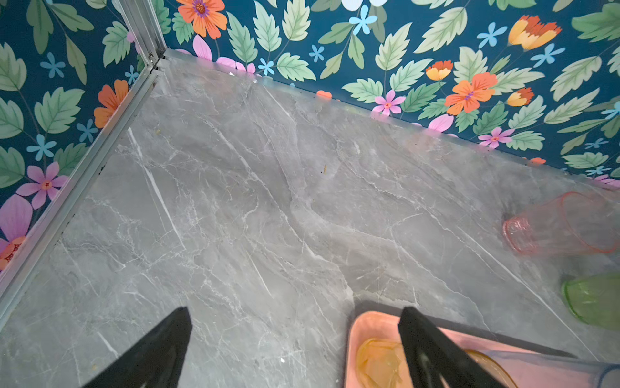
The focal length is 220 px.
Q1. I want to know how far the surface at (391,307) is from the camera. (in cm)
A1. 30.5

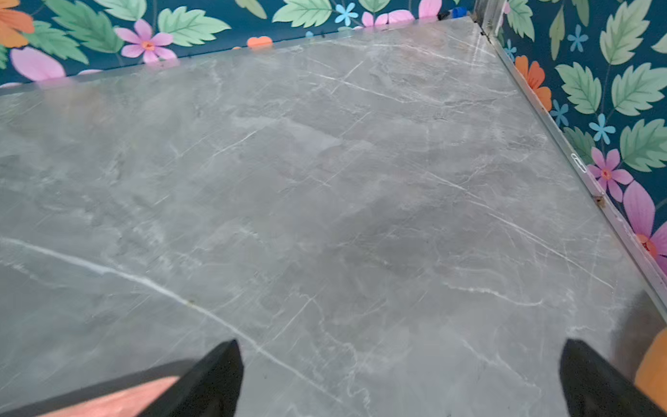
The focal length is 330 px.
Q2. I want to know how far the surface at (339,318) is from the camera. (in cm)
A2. 27.6

